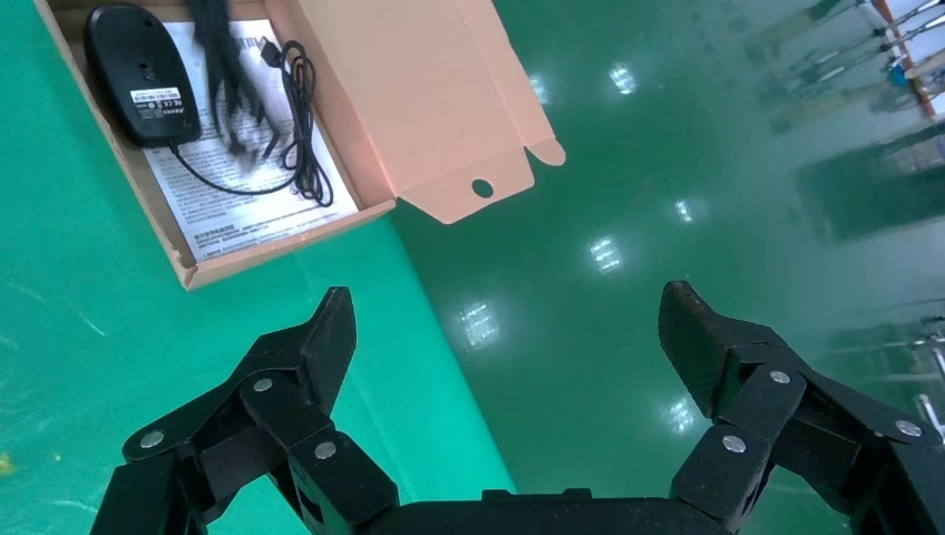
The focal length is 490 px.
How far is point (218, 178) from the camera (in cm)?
39.8
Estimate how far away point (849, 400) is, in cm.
9.5
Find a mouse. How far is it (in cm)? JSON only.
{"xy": [136, 64], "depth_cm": 35.8}
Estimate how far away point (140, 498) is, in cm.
7.5
